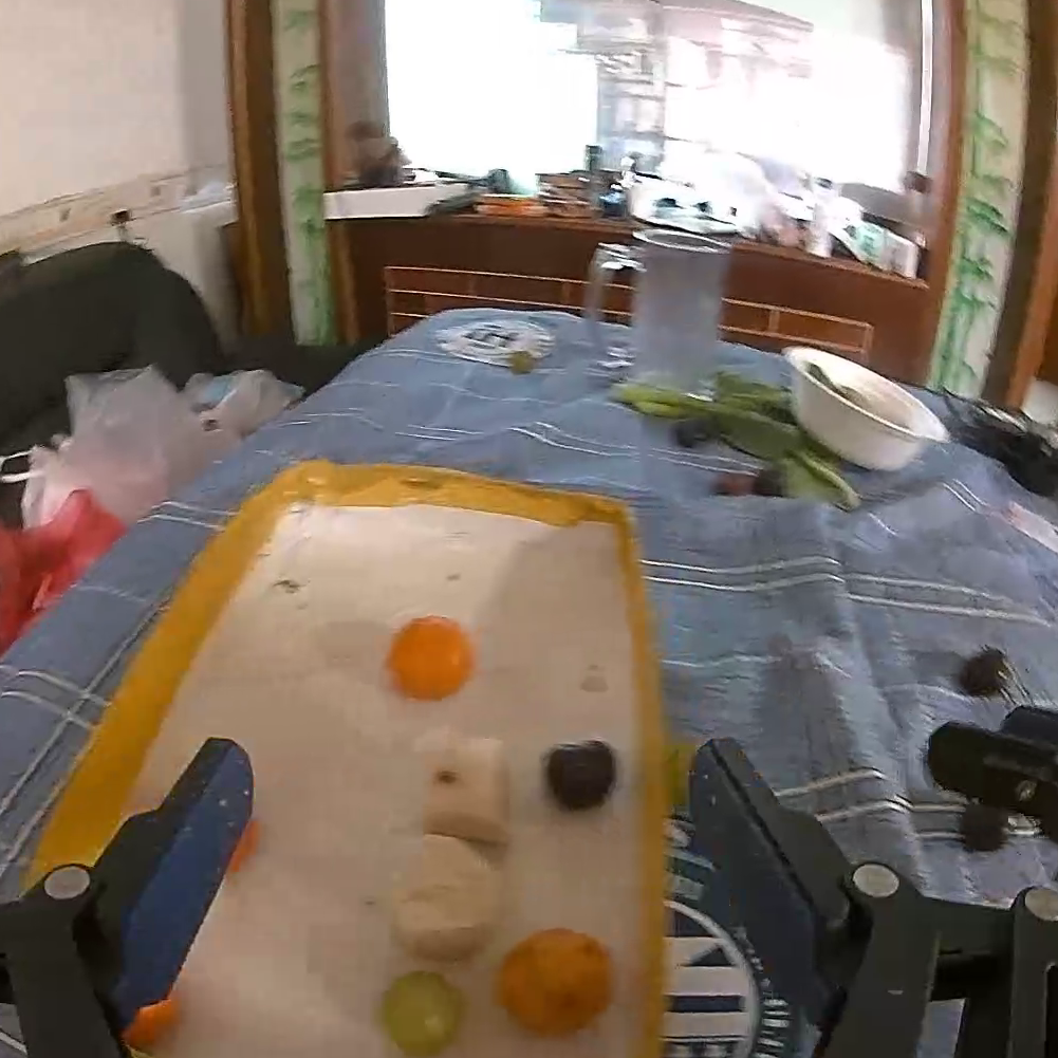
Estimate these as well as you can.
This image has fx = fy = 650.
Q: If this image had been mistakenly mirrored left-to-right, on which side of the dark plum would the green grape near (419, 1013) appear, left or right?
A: Right
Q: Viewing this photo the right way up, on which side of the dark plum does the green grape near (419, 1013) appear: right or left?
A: Left
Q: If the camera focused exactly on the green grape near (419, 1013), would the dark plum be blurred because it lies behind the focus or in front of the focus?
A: Behind the focus
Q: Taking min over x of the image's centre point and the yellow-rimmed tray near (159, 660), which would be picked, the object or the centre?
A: The object
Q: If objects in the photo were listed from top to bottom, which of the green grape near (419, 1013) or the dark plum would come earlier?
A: The dark plum
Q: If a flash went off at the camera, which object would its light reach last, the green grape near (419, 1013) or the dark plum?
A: The dark plum
